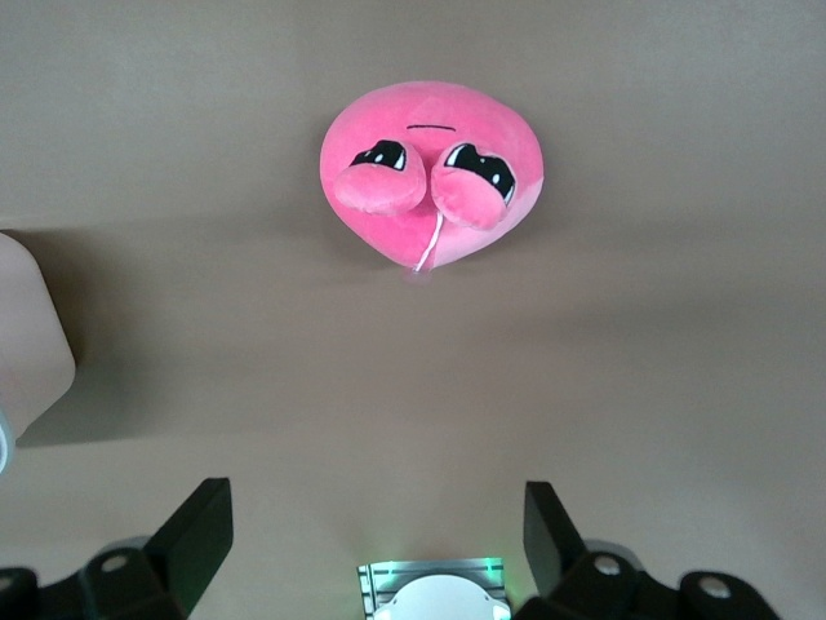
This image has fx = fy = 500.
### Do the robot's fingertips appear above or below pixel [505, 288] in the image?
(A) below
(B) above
A

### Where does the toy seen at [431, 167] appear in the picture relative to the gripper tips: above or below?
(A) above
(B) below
A

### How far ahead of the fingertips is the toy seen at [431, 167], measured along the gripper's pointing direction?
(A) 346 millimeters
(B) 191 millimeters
B

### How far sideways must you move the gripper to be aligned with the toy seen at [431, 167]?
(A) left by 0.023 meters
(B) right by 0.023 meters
B

